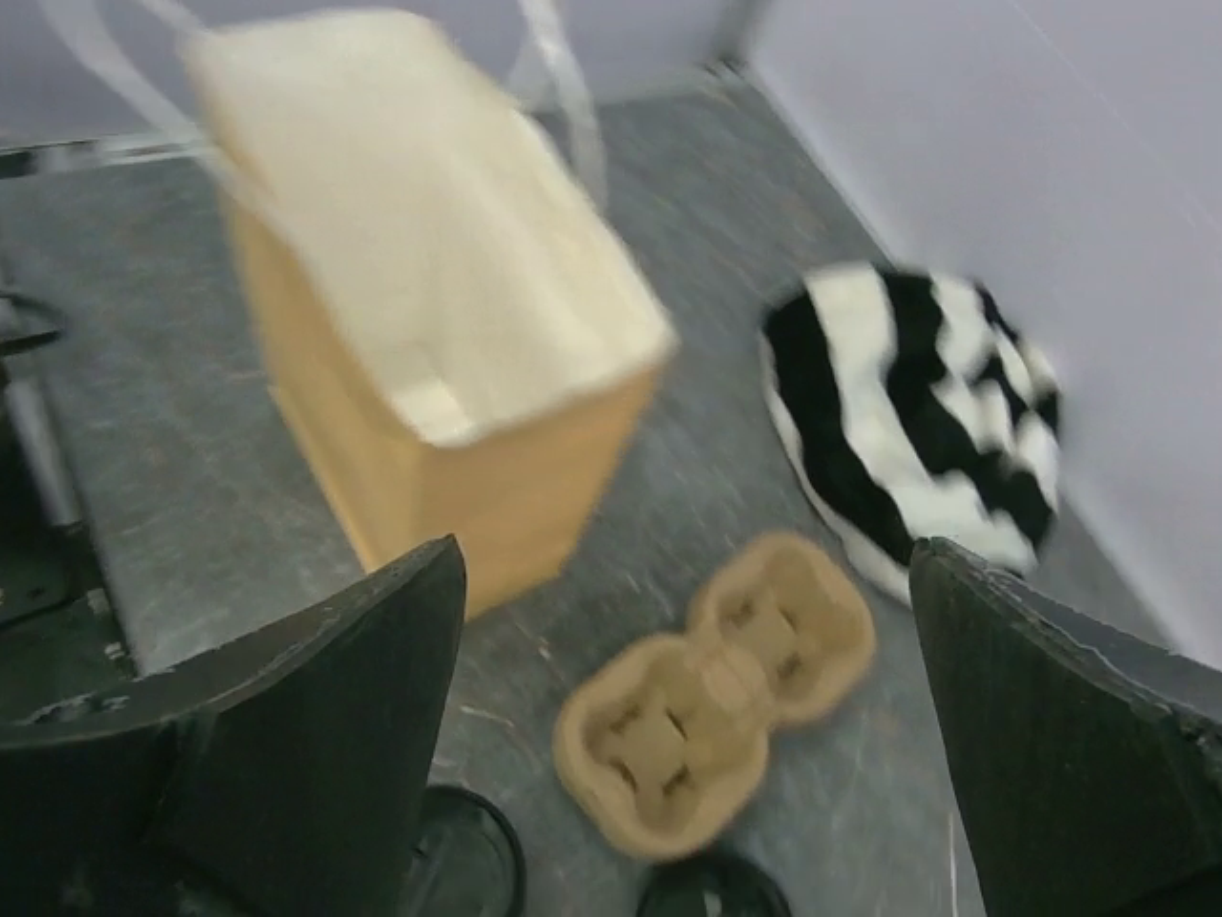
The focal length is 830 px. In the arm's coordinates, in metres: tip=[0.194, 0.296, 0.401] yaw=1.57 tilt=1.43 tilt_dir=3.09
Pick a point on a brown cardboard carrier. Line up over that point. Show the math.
Brown cardboard carrier: at (661, 736)
Where the gripper would land: (488, 821)
Gap right in the picture ≈ 0.093 m
Gap up in the picture ≈ 0.046 m
Picture right, in the arm's axes = (cos(yaw), sin(yaw)) = (cos(1.57), sin(1.57)) = (0.001, 1.000)
Picture up, in the arm's axes = (-sin(yaw), cos(yaw)) = (-1.000, 0.001)
Move = gap right * picture right + gap up * picture up = 0.093 * (0.001, 1.000) + 0.046 * (-1.000, 0.001) = (-0.046, 0.093) m
New position = tip + move = (0.194, 0.296) + (-0.046, 0.093) = (0.148, 0.389) m
Length of the move = sqrt((-0.046)^2 + 0.093^2) = 0.104 m
Lined up before moving (within 0.02 m)? 0.104 >= 0.02, so no
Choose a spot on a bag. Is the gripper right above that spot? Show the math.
Bag: at (464, 335)
Where the gripper would land: (488, 821)
Gap right in the picture ≈ -0.056 m
Gap up in the picture ≈ 0.266 m
Picture right, in the arm's axes = (cos(yaw), sin(yaw)) = (cos(1.57), sin(1.57)) = (0.001, 1.000)
Picture up, in the arm's axes = (-sin(yaw), cos(yaw)) = (-1.000, 0.001)
Move = gap right * picture right + gap up * picture up = -0.056 * (0.001, 1.000) + 0.266 * (-1.000, 0.001) = (-0.266, -0.056) m
New position = tip + move = (0.194, 0.296) + (-0.266, -0.056) = (-0.072, 0.240) m
Length of the move = sqrt((-0.266)^2 + (-0.056)^2) = 0.272 m
Lined up (within 0.02 m)? 0.272 >= 0.02, so no
